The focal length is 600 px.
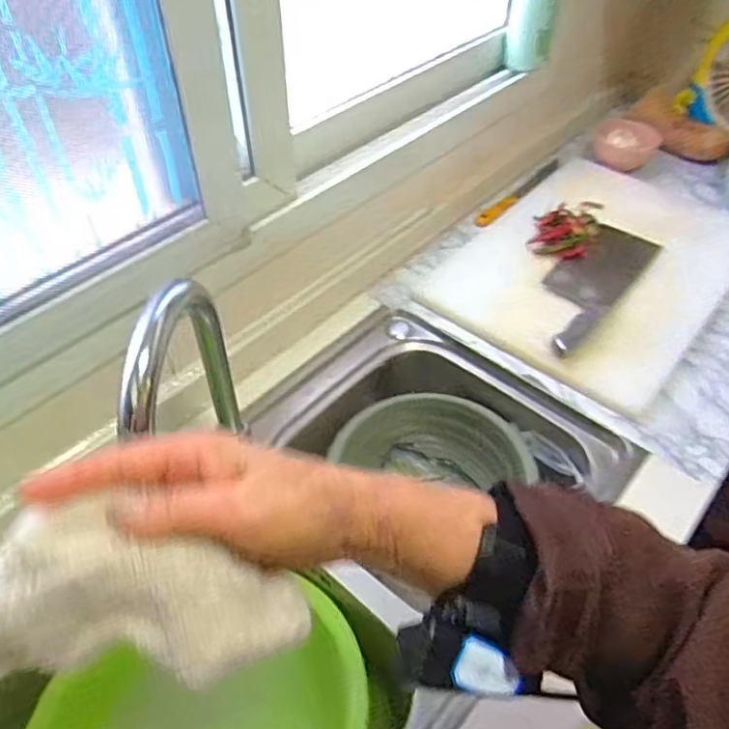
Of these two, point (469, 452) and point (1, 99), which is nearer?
point (1, 99)

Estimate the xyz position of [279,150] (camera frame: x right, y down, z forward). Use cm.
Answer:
(-9.0, -22.8, 66.7)

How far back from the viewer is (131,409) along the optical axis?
1.256 ft

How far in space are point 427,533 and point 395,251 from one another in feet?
2.286

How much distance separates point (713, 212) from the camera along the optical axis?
95.9cm

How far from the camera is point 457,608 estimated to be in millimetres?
289

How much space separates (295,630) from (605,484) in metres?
0.557

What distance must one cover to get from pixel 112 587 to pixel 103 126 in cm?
41.1

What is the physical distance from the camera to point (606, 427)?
72.6 cm

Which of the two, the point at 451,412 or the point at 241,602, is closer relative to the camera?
the point at 241,602

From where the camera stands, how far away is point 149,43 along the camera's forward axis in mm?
515

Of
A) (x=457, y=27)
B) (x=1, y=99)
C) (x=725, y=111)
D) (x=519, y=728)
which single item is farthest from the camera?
(x=725, y=111)

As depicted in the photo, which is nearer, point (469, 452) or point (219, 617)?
point (219, 617)

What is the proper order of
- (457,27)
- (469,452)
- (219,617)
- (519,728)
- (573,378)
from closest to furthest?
(219,617) → (519,728) → (573,378) → (469,452) → (457,27)

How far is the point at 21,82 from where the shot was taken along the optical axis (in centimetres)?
46.1

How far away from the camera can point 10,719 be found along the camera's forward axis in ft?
2.084

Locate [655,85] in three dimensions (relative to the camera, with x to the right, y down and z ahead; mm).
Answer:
(560, -529, 1183)

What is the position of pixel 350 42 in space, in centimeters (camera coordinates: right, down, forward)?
(-1.9, -49.4, 96.6)

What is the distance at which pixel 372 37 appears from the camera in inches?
37.97

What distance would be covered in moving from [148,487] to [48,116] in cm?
35.8

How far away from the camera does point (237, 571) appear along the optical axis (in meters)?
0.263

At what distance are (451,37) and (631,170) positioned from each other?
412 millimetres

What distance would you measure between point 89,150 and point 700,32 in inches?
42.58
